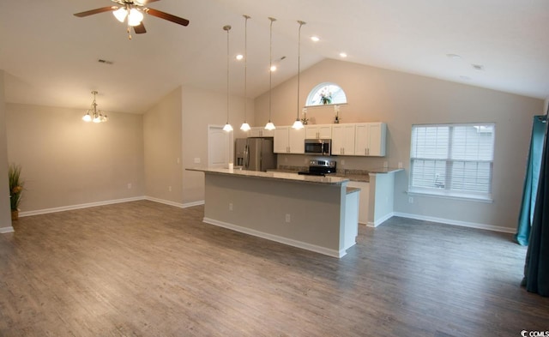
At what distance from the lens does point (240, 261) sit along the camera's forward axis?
4.01 m

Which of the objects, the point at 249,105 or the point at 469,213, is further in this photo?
the point at 249,105

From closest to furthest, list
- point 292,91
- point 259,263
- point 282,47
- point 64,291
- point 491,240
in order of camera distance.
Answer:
1. point 64,291
2. point 259,263
3. point 491,240
4. point 282,47
5. point 292,91

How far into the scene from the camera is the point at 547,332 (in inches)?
98.8

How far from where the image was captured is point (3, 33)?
412 centimetres

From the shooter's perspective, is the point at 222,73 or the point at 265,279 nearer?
the point at 265,279

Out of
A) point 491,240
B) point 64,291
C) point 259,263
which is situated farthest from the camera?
point 491,240

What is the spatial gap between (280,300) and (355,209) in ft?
7.18

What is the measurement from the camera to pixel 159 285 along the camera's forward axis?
330cm

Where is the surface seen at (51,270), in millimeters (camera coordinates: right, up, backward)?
(-2792, -1280, -3650)

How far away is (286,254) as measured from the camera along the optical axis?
4.29 metres

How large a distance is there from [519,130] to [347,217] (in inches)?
149

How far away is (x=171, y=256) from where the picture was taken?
4.14 meters

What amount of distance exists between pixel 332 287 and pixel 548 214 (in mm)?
2448

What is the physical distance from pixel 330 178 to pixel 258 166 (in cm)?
388

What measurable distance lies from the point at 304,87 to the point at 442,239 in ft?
16.2

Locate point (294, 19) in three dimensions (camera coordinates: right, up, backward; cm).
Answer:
(30, 225, -439)

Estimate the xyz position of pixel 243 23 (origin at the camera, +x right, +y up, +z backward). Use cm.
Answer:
(-57, 265, -532)

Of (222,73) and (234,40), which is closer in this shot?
(234,40)

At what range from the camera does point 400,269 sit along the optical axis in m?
3.77

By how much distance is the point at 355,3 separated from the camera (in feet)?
9.80

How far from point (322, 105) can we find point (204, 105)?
309 centimetres

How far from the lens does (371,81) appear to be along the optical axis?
676 centimetres
